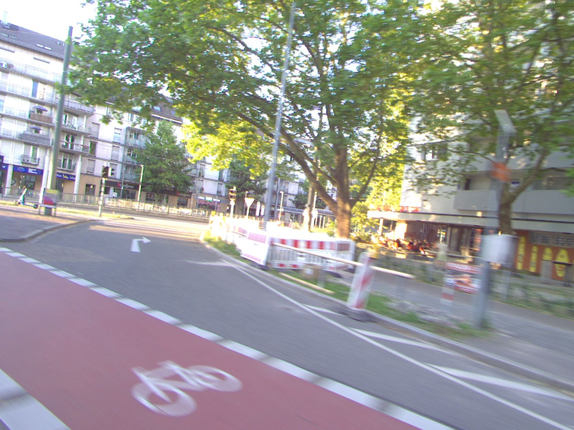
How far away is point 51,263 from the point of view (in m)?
7.47

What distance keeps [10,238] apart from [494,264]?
11.4 meters

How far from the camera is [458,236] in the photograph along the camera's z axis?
26.4 meters

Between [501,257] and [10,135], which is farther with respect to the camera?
[10,135]

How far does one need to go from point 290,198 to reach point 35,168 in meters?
44.4

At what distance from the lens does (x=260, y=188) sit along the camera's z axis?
64.6 m

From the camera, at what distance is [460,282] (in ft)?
35.9

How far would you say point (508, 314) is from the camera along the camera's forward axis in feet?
26.8

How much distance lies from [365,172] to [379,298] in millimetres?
18835

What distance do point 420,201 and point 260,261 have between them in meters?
22.1

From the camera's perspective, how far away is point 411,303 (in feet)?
26.1

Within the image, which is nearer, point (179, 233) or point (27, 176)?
point (179, 233)

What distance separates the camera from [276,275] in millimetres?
9897

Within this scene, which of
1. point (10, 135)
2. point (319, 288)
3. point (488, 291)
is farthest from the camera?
point (10, 135)

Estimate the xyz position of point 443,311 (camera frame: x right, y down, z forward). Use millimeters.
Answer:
(3261, 1936, 7204)

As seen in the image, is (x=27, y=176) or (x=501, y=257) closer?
(x=501, y=257)

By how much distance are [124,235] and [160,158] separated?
43107mm

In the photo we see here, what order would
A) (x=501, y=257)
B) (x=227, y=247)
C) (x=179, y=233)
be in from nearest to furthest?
(x=501, y=257) < (x=227, y=247) < (x=179, y=233)

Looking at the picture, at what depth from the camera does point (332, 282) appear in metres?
9.51

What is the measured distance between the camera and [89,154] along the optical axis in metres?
52.1

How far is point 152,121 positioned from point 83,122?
136 ft

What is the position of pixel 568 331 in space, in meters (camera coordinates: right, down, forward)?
(5.83, 2.33, 7.04)

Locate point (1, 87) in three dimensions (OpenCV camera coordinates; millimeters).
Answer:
(-36399, -15593, 47081)
